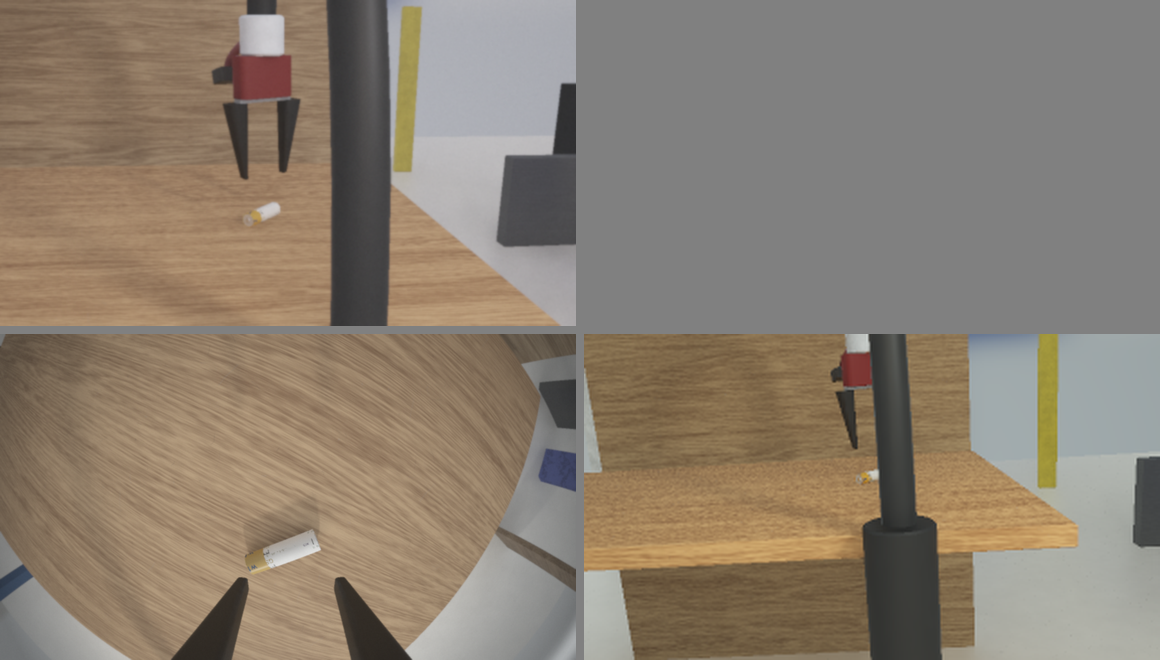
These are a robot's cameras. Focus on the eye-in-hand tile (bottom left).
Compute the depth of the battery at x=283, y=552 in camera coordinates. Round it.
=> About 20 cm.
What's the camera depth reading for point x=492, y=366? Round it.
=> The depth is 17 cm.
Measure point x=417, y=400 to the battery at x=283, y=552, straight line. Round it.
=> Roughly 20 cm in a straight line.
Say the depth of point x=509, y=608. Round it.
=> The camera is 115 cm from point x=509, y=608.
